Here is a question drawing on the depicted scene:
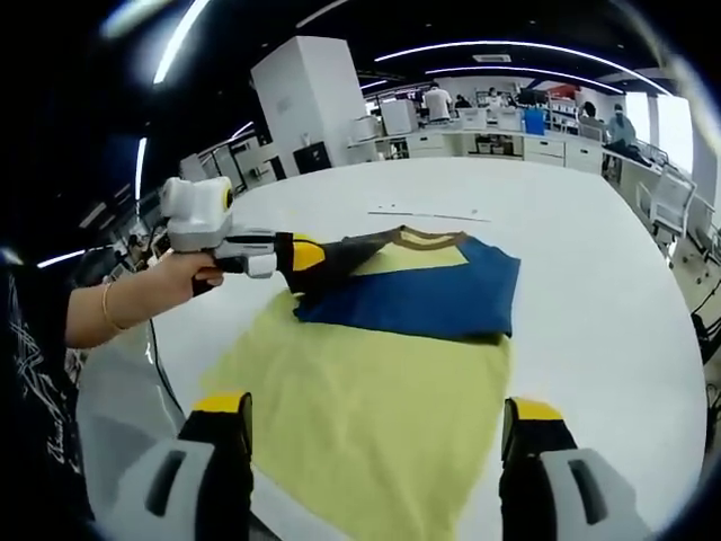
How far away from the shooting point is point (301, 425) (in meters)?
0.205

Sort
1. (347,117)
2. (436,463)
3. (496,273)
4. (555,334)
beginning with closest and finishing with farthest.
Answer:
(436,463)
(555,334)
(496,273)
(347,117)

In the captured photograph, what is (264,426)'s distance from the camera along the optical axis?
0.684ft

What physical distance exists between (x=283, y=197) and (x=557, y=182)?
1103mm

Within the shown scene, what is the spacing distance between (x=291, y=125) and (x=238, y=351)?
317.8 cm

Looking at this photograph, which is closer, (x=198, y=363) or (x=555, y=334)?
(x=555, y=334)

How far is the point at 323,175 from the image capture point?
3.789 feet

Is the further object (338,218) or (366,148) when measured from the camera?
(366,148)

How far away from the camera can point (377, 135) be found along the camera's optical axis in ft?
7.476

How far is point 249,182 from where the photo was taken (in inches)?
211.02

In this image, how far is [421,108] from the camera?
10.946ft

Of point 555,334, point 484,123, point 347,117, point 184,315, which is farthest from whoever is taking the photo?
point 347,117

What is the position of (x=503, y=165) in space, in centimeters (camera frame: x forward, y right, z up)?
(70.2, 48.5, 45.8)

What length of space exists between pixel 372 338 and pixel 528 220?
388 mm

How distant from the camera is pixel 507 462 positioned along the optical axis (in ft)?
0.203

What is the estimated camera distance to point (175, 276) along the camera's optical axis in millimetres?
183

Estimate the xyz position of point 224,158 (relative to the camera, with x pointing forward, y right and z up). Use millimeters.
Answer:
(4699, -3915, 3435)

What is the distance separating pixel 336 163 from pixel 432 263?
274.1 centimetres

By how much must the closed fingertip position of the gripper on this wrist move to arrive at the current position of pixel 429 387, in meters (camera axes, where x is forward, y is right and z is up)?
(0.083, 0.044, -0.040)

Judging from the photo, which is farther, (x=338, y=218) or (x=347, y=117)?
(x=347, y=117)

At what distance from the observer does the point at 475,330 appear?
9.15 inches

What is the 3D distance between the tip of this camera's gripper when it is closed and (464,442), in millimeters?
106

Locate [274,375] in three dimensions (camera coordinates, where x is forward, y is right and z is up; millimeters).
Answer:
(261, -121, -108)

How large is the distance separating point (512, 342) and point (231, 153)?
696.9 centimetres

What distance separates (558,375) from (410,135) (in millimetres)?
2432

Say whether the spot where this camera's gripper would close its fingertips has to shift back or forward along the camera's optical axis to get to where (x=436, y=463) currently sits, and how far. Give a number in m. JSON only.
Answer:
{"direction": "forward", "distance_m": 0.024}

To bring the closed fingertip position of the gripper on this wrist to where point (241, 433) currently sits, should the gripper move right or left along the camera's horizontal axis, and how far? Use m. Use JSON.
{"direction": "left", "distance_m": 0.063}
